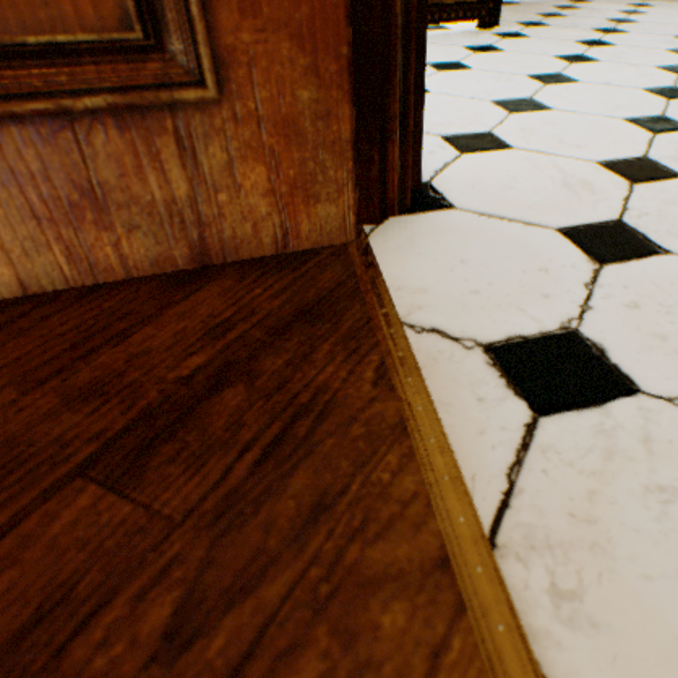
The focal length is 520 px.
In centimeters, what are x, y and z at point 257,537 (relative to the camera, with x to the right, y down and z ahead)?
(-8, 19, 49)

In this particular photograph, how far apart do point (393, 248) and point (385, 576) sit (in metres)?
0.62

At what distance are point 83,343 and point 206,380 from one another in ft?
0.66

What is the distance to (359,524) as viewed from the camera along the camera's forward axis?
0.49 metres

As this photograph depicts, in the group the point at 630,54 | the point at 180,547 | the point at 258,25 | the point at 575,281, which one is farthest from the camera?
the point at 630,54

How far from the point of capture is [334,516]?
499mm

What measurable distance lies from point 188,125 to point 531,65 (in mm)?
1831

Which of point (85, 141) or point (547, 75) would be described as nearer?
point (85, 141)

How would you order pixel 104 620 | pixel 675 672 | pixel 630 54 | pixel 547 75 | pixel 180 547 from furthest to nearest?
pixel 630 54
pixel 547 75
pixel 180 547
pixel 104 620
pixel 675 672

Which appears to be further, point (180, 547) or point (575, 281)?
point (575, 281)

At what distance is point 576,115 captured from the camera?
1.56 meters

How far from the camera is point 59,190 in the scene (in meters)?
0.80

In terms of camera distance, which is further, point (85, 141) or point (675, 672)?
point (85, 141)

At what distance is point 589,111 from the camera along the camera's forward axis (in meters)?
1.60

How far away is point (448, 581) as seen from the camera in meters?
0.43

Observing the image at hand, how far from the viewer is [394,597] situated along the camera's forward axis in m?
0.43

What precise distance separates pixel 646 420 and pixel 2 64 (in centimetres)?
88

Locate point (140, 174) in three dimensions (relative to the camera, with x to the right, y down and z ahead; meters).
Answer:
(-0.28, -0.23, 0.82)

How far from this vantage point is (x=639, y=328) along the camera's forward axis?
71 centimetres

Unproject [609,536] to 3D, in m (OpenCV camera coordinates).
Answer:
(0.26, 0.19, 0.45)

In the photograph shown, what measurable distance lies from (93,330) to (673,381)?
79cm

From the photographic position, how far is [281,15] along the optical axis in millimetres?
752

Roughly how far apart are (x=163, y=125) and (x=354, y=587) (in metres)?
0.67
